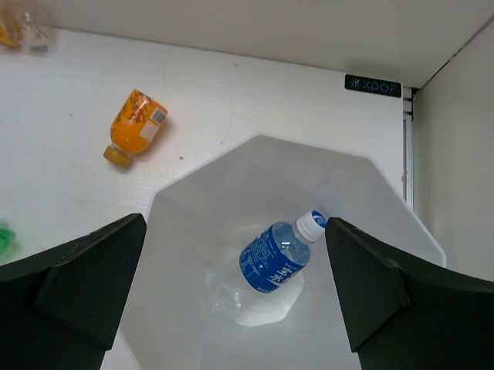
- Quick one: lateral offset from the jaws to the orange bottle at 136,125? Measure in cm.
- About 16.6 centimetres left.
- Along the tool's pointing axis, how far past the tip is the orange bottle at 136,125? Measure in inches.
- That'd be 11.3 inches.
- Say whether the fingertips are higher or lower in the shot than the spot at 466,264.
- In the shot, the fingertips appear higher than the spot at 466,264.
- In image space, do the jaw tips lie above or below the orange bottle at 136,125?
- In the shot, the jaw tips are below the orange bottle at 136,125.
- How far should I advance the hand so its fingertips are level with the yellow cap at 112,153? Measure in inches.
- Approx. 10.4 inches.
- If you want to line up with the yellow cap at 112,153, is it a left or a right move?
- Left.
